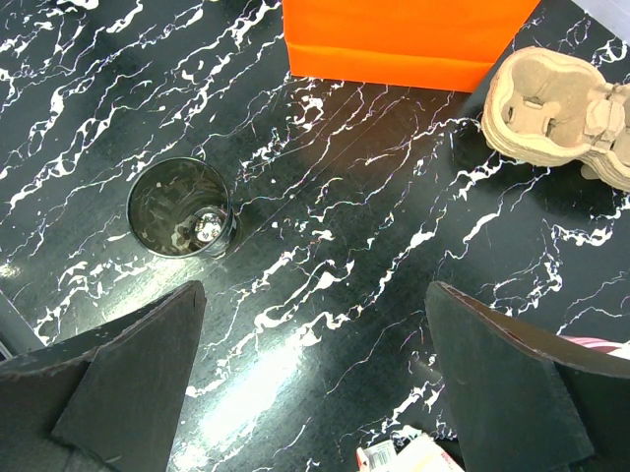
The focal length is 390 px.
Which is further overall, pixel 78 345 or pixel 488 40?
pixel 488 40

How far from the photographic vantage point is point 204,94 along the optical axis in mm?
439

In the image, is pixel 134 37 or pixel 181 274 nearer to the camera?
pixel 181 274

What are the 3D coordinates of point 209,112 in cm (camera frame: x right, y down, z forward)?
(-12.4, -14.5, 43.6)

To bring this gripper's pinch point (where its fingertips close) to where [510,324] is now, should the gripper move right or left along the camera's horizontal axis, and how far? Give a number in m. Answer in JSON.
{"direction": "right", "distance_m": 0.051}

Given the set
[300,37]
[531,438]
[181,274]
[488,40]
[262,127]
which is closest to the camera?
[531,438]

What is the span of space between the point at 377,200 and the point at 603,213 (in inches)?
9.75

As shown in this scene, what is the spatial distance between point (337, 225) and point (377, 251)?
51 mm

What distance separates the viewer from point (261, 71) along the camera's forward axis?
0.44 metres

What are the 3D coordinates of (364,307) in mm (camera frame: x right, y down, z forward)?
(47, 69, 399)

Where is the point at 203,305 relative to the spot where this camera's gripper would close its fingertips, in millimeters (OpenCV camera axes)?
(-44, 6, 4)

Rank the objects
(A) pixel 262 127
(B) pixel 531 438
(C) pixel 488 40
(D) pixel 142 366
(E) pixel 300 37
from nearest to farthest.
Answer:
(B) pixel 531 438, (D) pixel 142 366, (C) pixel 488 40, (E) pixel 300 37, (A) pixel 262 127

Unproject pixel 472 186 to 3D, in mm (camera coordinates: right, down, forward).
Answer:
(168, -59, 421)

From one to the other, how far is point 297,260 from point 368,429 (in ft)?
0.60

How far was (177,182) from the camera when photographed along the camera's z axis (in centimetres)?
35.7

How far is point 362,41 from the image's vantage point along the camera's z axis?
37.2 centimetres

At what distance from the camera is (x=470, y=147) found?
42.8cm

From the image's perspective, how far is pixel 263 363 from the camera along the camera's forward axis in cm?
39.0

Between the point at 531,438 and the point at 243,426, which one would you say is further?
the point at 243,426

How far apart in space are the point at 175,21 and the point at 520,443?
1.733 ft

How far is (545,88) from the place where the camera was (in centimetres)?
39.4

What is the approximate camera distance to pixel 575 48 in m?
0.45

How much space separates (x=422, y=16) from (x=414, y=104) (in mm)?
117

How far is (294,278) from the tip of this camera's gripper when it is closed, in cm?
25.7

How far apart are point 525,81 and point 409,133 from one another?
0.12m

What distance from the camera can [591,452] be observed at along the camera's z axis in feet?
0.21

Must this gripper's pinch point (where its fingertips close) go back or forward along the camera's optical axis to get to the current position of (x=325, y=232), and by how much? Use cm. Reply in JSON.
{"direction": "forward", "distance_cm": 26.3}
